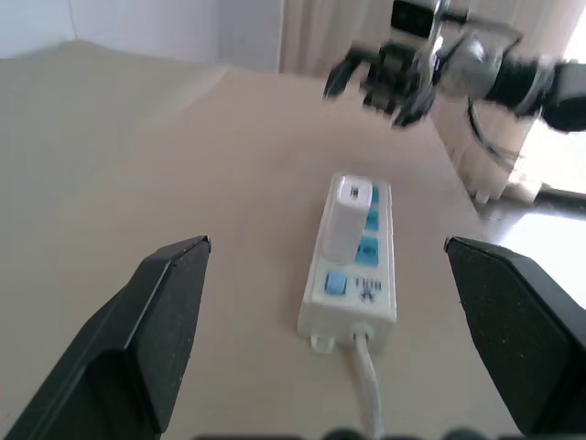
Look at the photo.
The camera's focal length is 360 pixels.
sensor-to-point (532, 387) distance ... 0.068 m
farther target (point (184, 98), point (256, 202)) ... point (184, 98)
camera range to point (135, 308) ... 0.064 m
